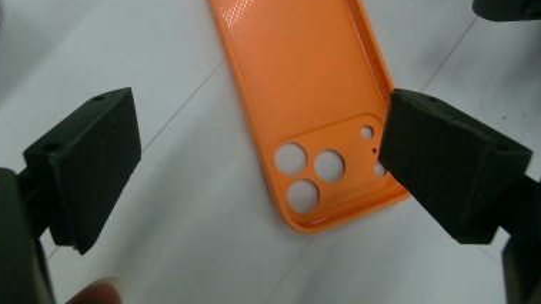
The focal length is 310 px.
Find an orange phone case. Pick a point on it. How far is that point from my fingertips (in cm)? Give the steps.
Where the fingertips would meet: at (253, 119), depth ~ 10.8 cm
Orange phone case: at (314, 84), depth ~ 16.2 cm
Forward = object depth - fingertip depth = 16.2 - 10.8 = 5.4 cm
Right of the fingertips ~ 3.4 cm
Down from the fingertips ~ -2.0 cm
Straight-line distance = sqrt(forward**2 + right**2 + down**2) = sqrt(5.4**2 + 3.4**2 + (-2.0)**2) = 6.7 cm
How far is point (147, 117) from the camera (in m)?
0.152
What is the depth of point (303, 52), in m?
0.163
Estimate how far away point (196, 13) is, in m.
0.161
